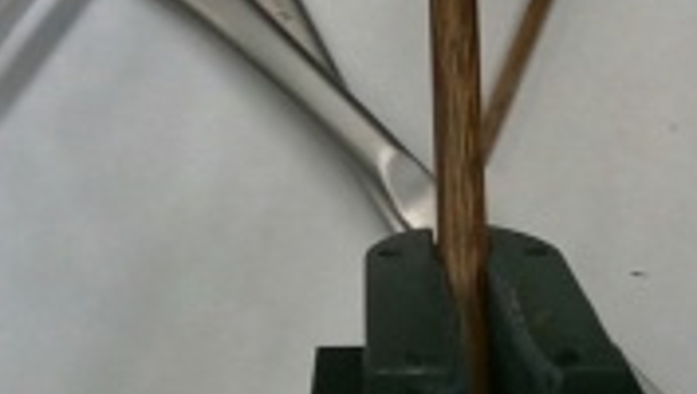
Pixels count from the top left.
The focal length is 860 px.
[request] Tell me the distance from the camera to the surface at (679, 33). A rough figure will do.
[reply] 0.21 m
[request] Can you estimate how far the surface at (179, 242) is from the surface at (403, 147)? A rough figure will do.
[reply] 0.05 m
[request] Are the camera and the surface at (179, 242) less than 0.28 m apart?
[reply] yep
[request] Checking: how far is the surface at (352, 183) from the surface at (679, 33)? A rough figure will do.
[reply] 0.09 m
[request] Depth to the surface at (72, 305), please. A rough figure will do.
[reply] 0.19 m
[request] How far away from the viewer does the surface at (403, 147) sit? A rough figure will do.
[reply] 0.19 m
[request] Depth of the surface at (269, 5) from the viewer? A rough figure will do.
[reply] 0.21 m
